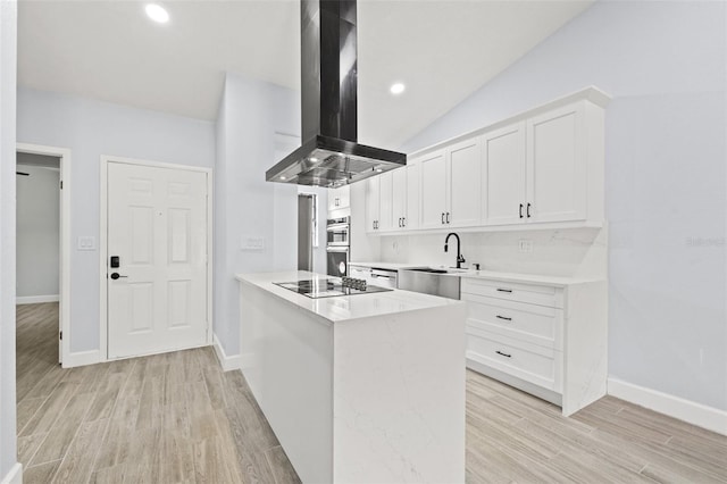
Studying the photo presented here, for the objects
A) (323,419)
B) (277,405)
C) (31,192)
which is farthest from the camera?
(31,192)

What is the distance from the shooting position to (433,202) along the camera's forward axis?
12.6 feet

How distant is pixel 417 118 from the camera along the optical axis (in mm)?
4336

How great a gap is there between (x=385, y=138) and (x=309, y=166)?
2901 mm

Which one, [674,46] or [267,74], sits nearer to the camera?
[674,46]

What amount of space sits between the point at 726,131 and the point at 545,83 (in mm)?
1437

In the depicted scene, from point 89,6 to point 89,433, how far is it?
117 inches

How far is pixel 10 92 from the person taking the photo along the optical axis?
1.44 metres

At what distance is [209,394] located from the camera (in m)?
2.56

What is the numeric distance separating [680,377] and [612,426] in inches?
25.4

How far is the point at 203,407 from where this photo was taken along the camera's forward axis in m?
2.37

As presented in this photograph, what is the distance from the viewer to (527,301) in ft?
8.36

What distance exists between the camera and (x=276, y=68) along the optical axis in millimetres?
3121

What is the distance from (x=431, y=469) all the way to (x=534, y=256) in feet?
7.68

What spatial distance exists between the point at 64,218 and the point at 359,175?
3.00 meters

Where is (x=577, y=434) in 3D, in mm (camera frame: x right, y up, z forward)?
(1365, -1227, 2037)

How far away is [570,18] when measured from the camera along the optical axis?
2895 millimetres

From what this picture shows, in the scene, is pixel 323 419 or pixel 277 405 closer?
pixel 323 419

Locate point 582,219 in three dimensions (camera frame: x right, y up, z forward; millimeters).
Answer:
(1720, 174, 2514)

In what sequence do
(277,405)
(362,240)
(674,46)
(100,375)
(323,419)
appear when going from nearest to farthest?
(323,419) < (277,405) < (674,46) < (100,375) < (362,240)

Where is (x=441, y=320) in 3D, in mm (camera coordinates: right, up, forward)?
(360, -365, 1479)

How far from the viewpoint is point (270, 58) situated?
2986 mm

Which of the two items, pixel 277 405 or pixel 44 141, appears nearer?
pixel 277 405
